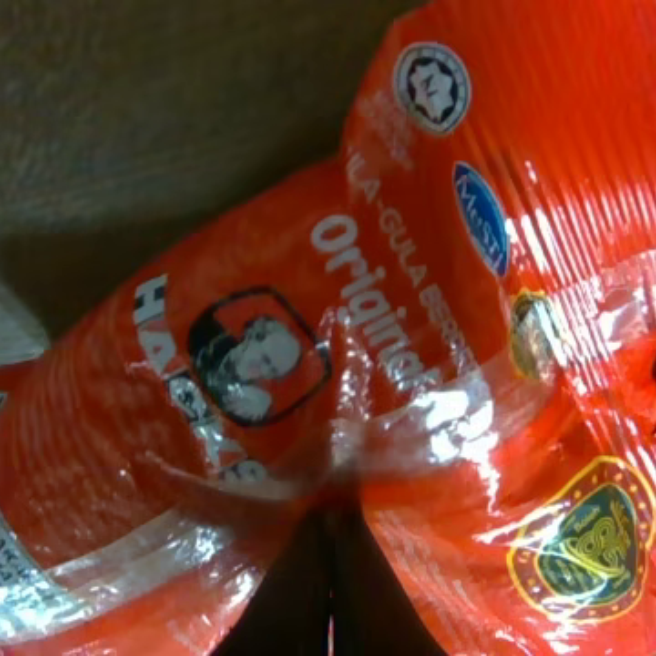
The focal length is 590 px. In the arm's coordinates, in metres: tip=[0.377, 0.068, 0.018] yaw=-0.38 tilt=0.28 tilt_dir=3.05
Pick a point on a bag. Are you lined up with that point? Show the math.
Bag: pixel (354, 347)
Where the gripper would land: (367, 438)
Gap right in the image ≈ 0.003 m
Gap up in the image ≈ 0.036 m
Image right, in the arm's axes = (cos(yaw), sin(yaw)) = (cos(-0.38), sin(-0.38)) = (0.929, -0.371)
Image up, in the arm's axes = (-sin(yaw), cos(yaw)) = (0.371, 0.929)
Move = gap right · image right + gap up · image up = 0.003 · (0.929, -0.371) + 0.036 · (0.371, 0.929) = (0.016, 0.032) m
Goal = tip + move = (0.377, 0.068) + (0.016, 0.032) = (0.393, 0.100) m
Length of the move = √(0.016² + 0.032²) = 0.036 m
Lined up (within 0.02 m)? 0.036 ≥ 0.02, so no
